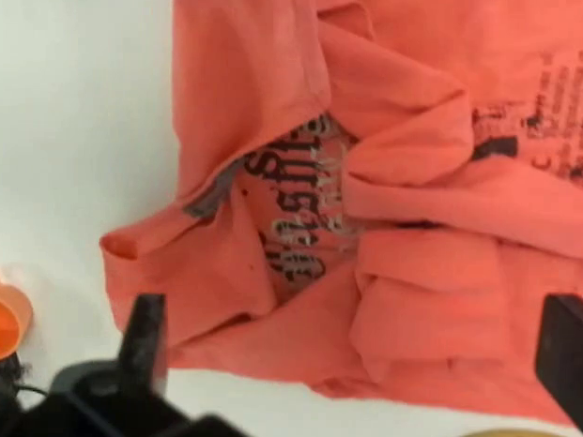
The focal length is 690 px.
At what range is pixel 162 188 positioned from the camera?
0.517 metres

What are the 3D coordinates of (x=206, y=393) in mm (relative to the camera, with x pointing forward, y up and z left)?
(613, -158, 77)

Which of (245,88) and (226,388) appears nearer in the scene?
(245,88)

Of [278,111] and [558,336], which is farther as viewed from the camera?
[278,111]

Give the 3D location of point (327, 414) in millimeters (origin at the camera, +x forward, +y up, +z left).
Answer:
(601, -171, -30)

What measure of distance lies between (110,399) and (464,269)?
0.363 metres

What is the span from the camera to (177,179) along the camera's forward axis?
1.674ft

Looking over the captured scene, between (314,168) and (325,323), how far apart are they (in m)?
0.118

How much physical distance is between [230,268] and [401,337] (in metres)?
0.133

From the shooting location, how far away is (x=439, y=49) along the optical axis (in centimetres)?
43.0

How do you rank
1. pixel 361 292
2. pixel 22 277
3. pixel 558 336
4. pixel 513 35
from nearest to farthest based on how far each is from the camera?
pixel 558 336 < pixel 513 35 < pixel 361 292 < pixel 22 277

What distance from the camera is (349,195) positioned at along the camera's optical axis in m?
0.467

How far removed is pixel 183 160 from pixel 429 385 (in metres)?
0.246

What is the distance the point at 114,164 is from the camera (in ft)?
1.685

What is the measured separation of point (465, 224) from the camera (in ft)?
1.453

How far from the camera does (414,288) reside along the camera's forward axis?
1.503 feet

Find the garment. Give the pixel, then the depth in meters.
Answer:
(429, 310), 0.457 meters

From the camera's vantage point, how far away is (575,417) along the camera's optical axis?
0.151 metres
